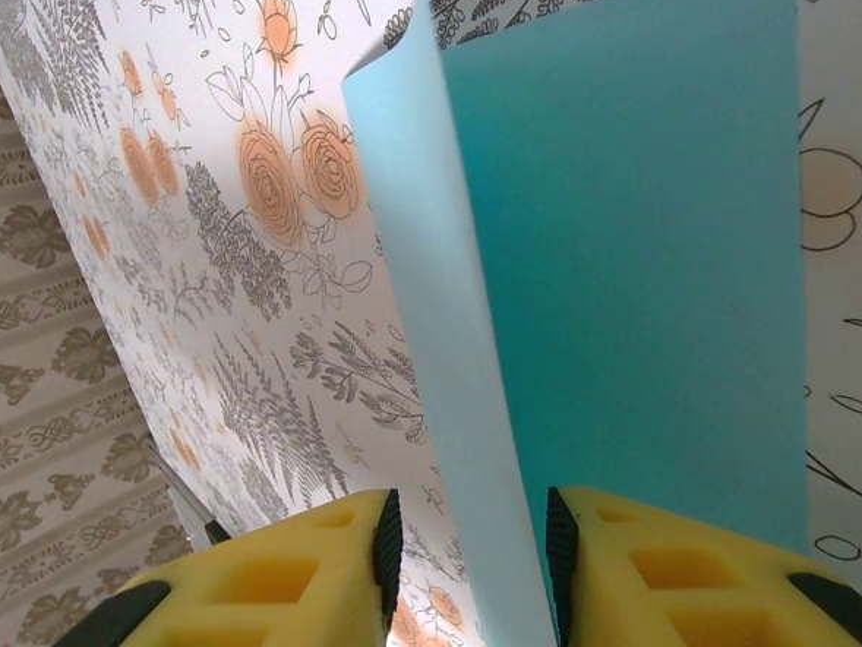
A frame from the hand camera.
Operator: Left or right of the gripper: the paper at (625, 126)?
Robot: right
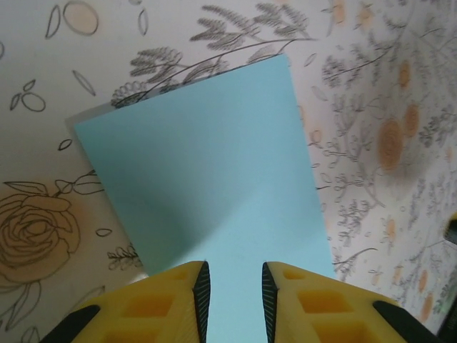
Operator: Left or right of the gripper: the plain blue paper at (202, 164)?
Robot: left
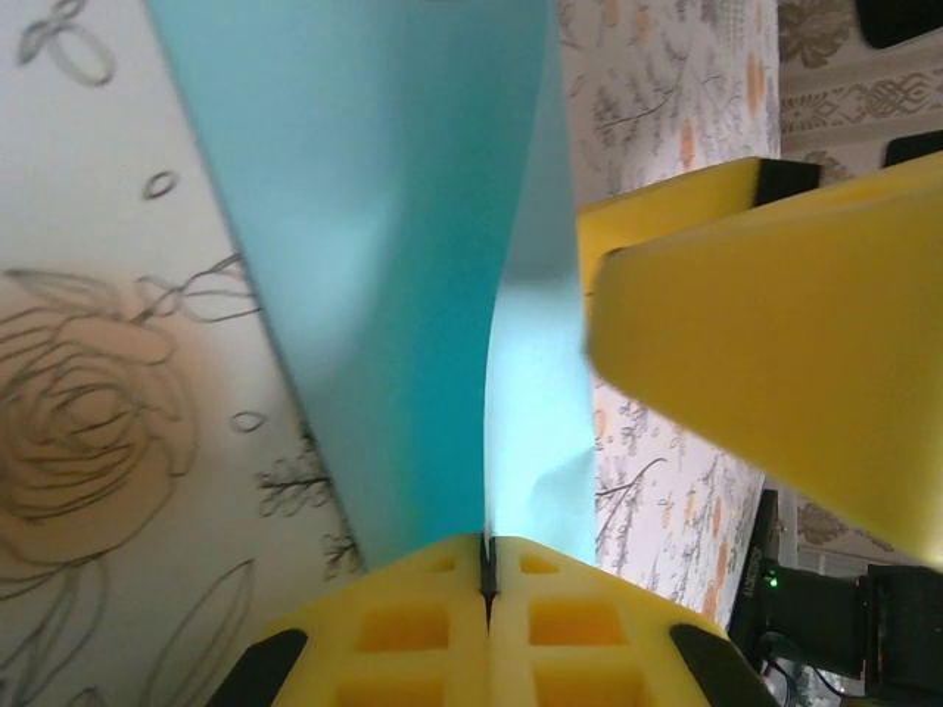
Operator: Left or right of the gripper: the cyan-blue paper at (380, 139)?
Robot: left
